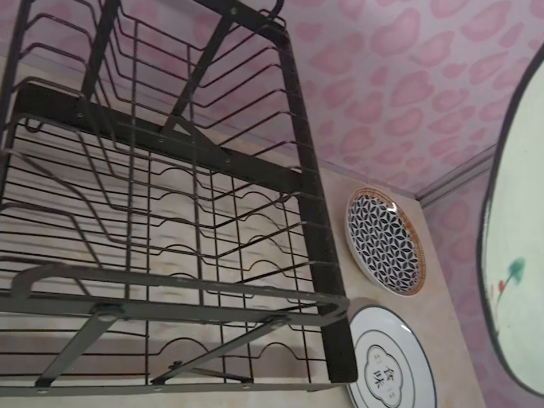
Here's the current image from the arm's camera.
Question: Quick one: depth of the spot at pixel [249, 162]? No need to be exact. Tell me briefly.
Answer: Depth: 56cm.

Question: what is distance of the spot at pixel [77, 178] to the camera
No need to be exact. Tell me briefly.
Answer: It's 44cm away.

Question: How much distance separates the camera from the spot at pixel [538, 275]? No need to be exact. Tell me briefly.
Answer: It's about 20cm away.

